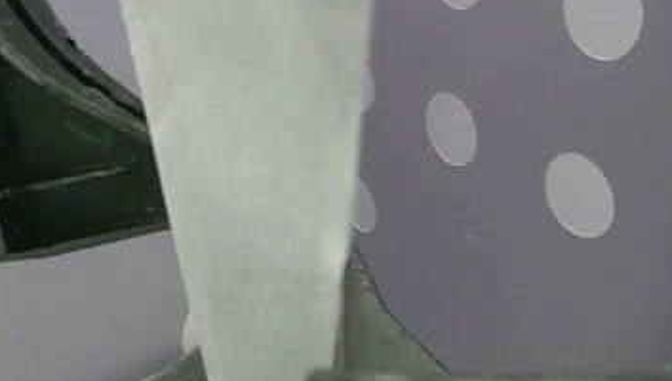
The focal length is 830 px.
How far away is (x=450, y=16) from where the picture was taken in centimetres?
20.3

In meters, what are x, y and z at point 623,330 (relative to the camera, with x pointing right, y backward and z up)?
(0.065, -0.186, -0.032)

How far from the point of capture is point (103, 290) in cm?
84.6

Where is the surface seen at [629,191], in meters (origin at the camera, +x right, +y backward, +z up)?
(0.062, -0.172, 0.000)

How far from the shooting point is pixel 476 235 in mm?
223

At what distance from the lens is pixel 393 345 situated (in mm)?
96

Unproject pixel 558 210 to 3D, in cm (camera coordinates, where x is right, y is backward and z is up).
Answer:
(5.2, -19.2, -0.5)

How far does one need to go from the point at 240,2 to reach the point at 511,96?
133 millimetres

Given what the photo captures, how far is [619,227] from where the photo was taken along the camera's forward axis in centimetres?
17.8

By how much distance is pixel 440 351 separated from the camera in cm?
25.9

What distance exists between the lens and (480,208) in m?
0.218

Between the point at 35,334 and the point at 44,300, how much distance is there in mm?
41

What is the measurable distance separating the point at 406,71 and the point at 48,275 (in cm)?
66.0

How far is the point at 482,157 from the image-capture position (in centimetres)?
21.0

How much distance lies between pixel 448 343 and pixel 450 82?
8.6 centimetres

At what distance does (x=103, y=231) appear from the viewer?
288 mm
